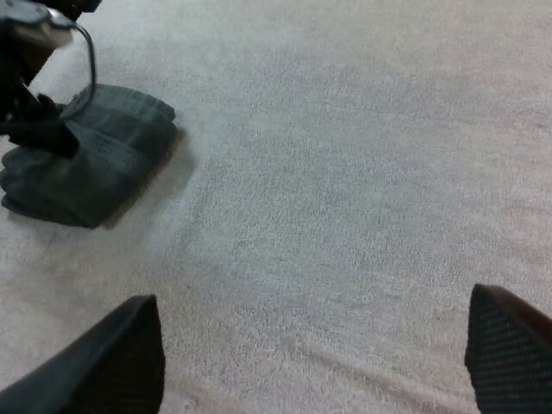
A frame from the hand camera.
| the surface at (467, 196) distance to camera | 45.3 cm |
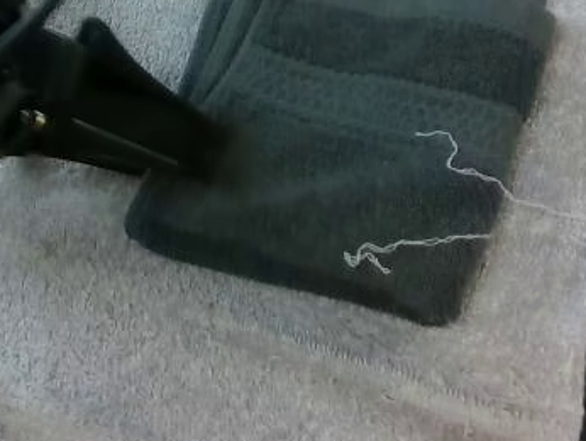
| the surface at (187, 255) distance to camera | 44.0 cm |
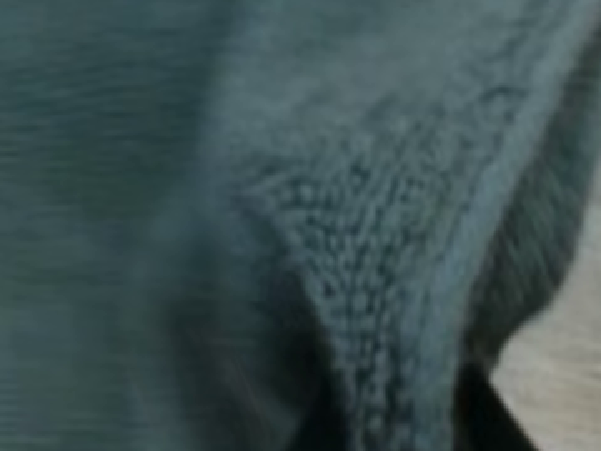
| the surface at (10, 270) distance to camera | 15.8 cm |
